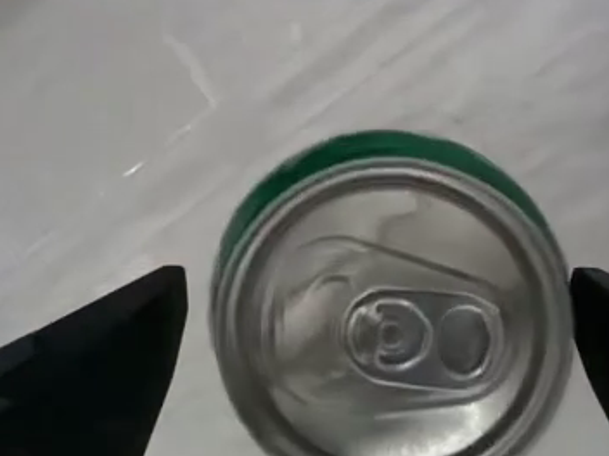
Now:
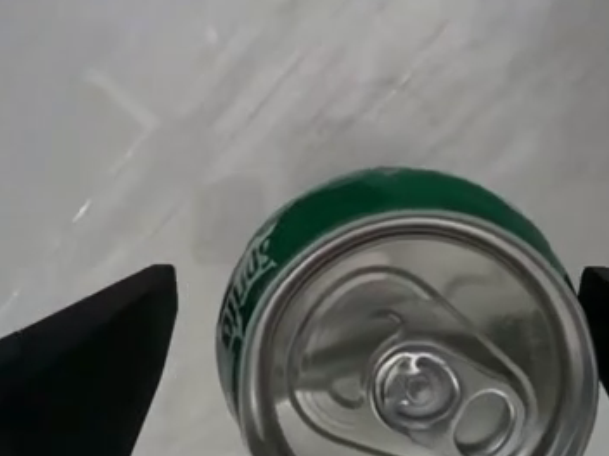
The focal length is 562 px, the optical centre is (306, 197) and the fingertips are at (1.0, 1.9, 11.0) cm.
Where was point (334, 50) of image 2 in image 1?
[417, 69]
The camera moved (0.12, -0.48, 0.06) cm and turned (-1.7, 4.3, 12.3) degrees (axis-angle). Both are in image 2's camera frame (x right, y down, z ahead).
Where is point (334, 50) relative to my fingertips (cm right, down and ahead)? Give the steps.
Same point in image 1: (417, 69)
Lens distortion: small, but the parallax is too slight for a reliable depth
Depth ≈ 20.1 cm
Right of the camera = (x - centre x) · depth / focal length = (334 - 306) · 20.1 / 562 = 1.0 cm
Down from the camera = (y - centre y) · depth / focal length = (50 - 197) · 20.1 / 562 = -5.3 cm
Offset = (right, down, depth) - fingertips = (1.0, -5.3, 20.1) - (1.0, 1.9, 11.0) = (0.0, -7.2, 9.1) cm
Would the fingertips close on that exact spot? no
